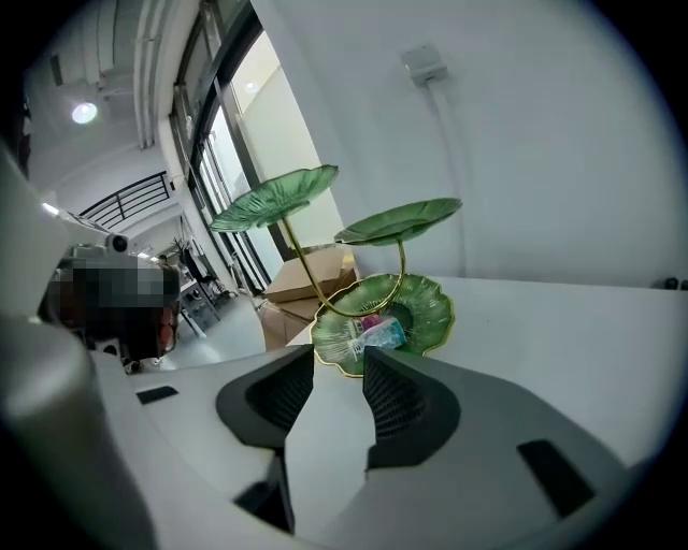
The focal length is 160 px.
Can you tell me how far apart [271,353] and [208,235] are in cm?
400.8

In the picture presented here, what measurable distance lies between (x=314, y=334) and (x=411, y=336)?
165mm

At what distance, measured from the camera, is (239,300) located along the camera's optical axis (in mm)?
2826

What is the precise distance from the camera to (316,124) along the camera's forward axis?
39.0 cm

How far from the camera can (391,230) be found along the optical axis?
0.272 meters

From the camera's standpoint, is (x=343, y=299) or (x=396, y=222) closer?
(x=396, y=222)

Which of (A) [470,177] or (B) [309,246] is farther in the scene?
(B) [309,246]

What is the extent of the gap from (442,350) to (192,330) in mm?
3541

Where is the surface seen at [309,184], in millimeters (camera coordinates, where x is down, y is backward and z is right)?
(-89, -155, -32)

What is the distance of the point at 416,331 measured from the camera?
237 mm

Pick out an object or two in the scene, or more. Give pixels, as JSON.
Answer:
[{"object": "small clear bottle", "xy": [377, 335]}]

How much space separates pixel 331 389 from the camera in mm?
222

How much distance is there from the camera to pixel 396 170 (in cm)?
36.9

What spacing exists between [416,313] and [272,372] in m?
0.268

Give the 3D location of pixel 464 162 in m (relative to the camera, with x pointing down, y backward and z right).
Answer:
(-0.242, -0.272, 0.281)

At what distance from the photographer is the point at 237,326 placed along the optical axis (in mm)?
2072

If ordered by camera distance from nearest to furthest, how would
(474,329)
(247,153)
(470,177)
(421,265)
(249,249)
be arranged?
1. (474,329)
2. (470,177)
3. (421,265)
4. (247,153)
5. (249,249)

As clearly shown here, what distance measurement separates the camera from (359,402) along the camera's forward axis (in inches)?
7.57
